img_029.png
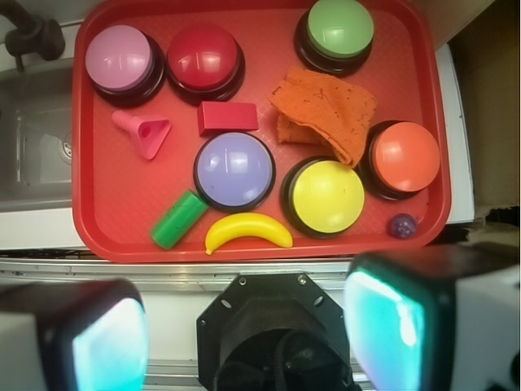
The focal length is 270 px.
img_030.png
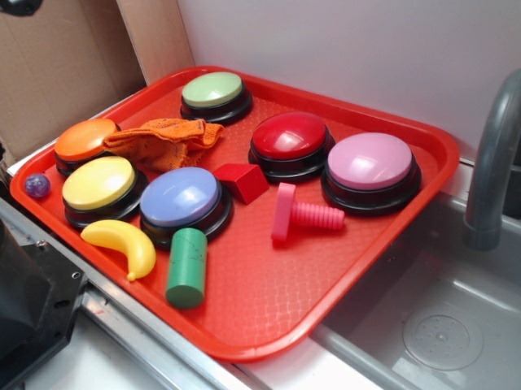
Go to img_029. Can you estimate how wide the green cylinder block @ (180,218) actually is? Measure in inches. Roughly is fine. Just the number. 1
